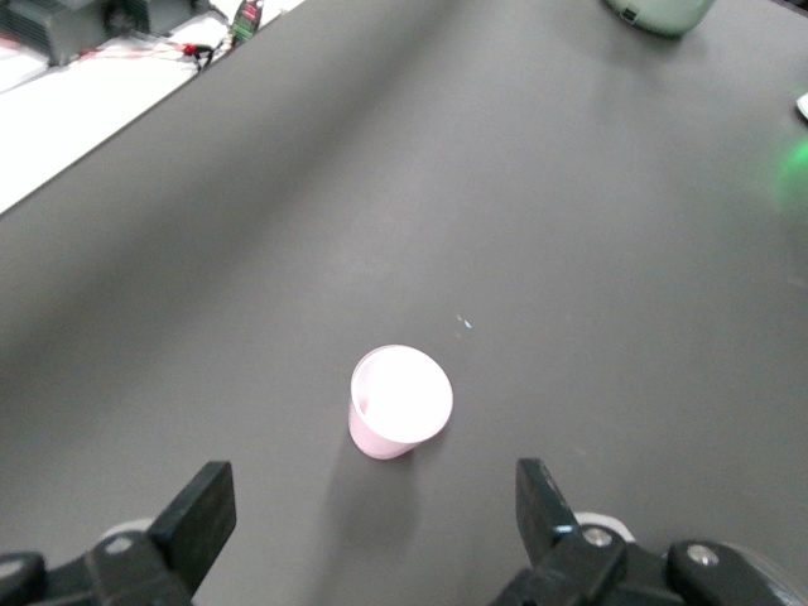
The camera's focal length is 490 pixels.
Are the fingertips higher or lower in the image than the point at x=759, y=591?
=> higher
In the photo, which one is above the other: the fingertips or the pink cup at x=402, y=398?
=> the pink cup at x=402, y=398
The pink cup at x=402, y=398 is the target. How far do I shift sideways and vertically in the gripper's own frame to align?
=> 0.5 centimeters to the right, then 3.6 centimeters down
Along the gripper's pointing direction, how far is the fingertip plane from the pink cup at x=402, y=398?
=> 25.0 centimeters
